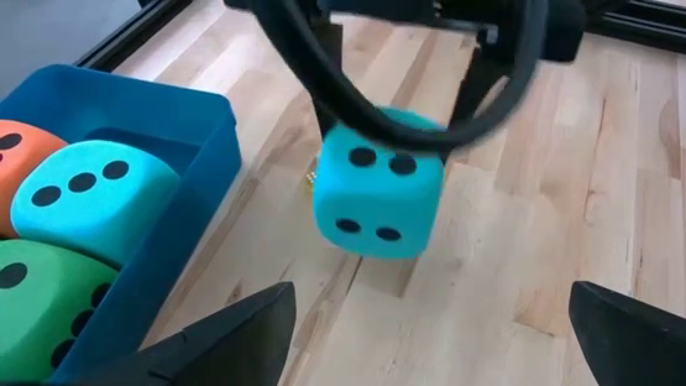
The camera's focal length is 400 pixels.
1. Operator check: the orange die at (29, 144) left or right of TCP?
left
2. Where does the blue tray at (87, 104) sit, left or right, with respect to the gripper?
left
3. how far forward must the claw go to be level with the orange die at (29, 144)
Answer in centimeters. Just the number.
19
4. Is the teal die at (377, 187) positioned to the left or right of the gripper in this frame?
left
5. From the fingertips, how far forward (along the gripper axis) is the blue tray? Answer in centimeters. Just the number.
30
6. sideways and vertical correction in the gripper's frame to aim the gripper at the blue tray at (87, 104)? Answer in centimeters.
31 to the left, then 4 up
